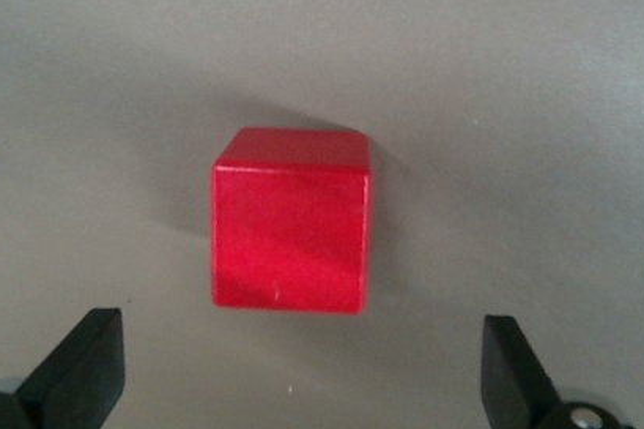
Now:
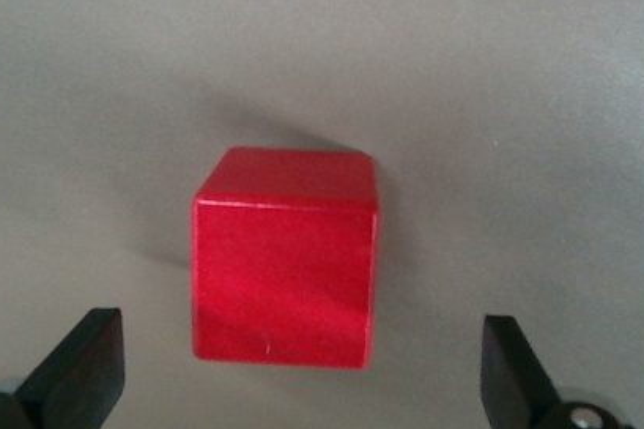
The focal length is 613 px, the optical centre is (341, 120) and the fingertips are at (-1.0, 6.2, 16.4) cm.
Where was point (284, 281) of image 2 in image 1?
[290, 234]
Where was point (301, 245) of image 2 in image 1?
[305, 204]
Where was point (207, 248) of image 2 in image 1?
[223, 207]
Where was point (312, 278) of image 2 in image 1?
[314, 232]
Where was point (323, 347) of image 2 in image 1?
[323, 293]
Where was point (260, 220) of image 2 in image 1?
[270, 183]
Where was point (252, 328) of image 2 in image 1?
[262, 276]
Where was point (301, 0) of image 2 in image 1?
out of view
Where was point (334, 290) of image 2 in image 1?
[333, 243]
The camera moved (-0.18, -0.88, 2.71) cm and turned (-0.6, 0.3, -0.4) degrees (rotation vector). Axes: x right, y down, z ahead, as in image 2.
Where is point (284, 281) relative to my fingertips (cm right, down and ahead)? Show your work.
Same point in image 1: (290, 234)
Lens distortion: small
Without the rotation = (290, 234) rotated by (0.6, -0.3, 0.4) degrees = (286, 227)
Shift in y = 227 - 281 = -54 px
Pixels from centre = 227 - 120 = 107 px
Depth = (focal length · move down - pixels from centre · move ahead) / shift = (613 · (-0.88) - 107 · 2.71) / (-54) = (-539.44 - 289.97) / (-54) = -829.41 / (-54) = 15.4 cm
Right of the camera = (x - centre x) · depth / focal length = (284 - 341) · 15.4 / 613 = -1.4 cm
Down from the camera = (y - centre y) · depth / focal length = (281 - 120) · 15.4 / 613 = 4.0 cm
Offset = (right, down, depth) - fingertips = (-1.4, 4.0, 15.4) - (-1.0, 6.2, 16.4) = (-0.4, -2.2, -1.0) cm
Between the fingers? no
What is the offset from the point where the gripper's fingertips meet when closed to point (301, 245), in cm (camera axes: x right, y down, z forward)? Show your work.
Same point in image 1: (305, 204)
Lens distortion: small
Without the rotation = (305, 204) rotated by (0.6, -0.3, 0.4) degrees = (301, 197)
Shift in y = 197 - 245 = -48 px
Pixels from centre = 197 - 120 = 77 px
Depth = (focal length · move down - pixels from centre · move ahead) / shift = (613 · (-0.88) - 77 · 2.71) / (-48) = (-539.44 - 208.67) / (-48) = -748.11 / (-48) = 15.6 cm
Right of the camera = (x - centre x) · depth / focal length = (301 - 341) · 15.6 / 613 = -1.0 cm
Down from the camera = (y - centre y) · depth / focal length = (245 - 120) · 15.6 / 613 = 3.2 cm
Offset = (right, down, depth) - fingertips = (-1.0, 3.2, 15.6) - (-1.0, 6.2, 16.4) = (0.0, -3.0, -0.8) cm
Between the fingers? no
